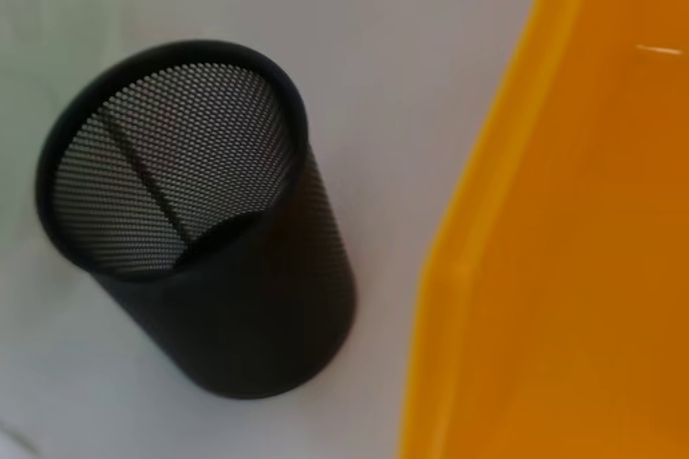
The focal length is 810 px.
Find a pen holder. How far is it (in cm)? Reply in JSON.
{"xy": [222, 256], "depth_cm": 21.6}
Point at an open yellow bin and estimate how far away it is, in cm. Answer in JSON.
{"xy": [582, 268], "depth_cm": 29.3}
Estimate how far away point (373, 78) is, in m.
0.358
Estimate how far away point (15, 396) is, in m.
0.335
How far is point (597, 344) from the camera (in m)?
0.280
